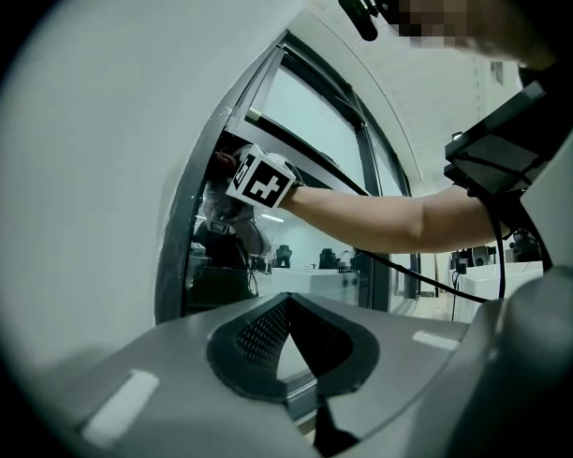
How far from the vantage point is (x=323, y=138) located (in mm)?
642

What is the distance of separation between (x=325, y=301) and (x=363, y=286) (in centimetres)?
88.7

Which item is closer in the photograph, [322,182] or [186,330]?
[186,330]

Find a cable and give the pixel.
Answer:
(443,286)

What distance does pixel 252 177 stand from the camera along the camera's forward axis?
0.565 ft

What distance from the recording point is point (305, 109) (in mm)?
602

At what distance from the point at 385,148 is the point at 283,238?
7.948ft

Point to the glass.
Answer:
[314,119]

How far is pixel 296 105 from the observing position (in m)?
0.56

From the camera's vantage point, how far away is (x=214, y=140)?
223mm

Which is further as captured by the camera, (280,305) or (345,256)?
(345,256)

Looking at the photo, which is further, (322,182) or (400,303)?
(400,303)

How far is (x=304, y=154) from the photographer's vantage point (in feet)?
1.34

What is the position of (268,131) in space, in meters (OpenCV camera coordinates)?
(-0.051, -0.267, 0.340)

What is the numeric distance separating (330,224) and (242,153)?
8.93 inches

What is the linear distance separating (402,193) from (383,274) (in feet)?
6.76

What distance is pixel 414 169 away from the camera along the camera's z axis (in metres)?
2.32

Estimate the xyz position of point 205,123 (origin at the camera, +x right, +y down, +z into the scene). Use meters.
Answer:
(-0.158, -0.204, 0.213)

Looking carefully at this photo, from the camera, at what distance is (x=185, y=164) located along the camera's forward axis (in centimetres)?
19.3
